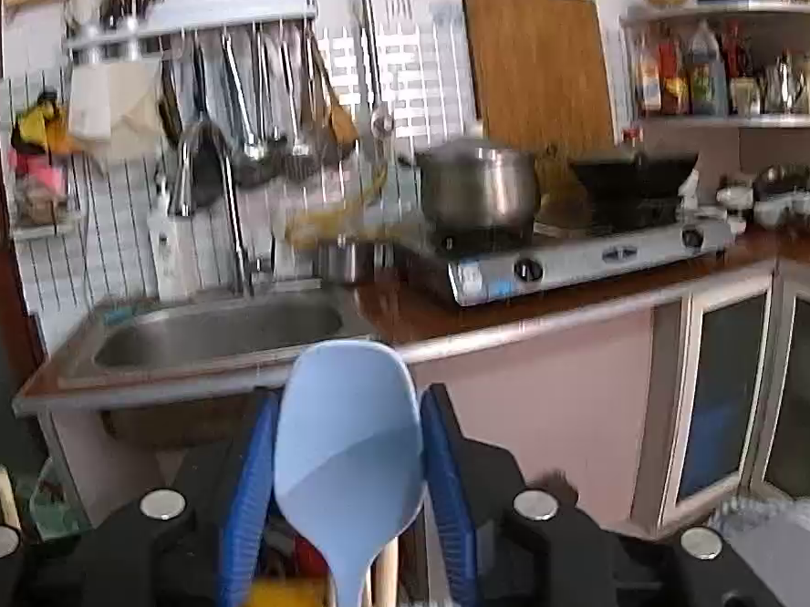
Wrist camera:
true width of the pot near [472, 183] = 229 millimeters
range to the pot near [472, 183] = 1032 millimeters
